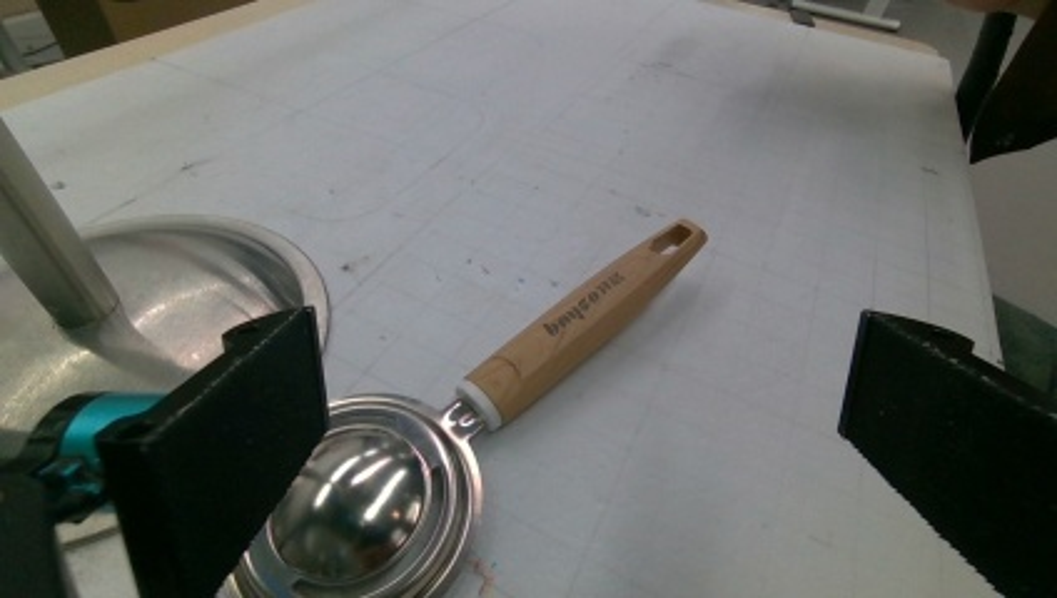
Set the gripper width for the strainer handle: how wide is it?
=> 2.1 centimeters
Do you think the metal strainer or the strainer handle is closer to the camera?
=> The metal strainer
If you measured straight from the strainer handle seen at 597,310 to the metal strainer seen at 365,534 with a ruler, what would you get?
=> 10.6 centimeters
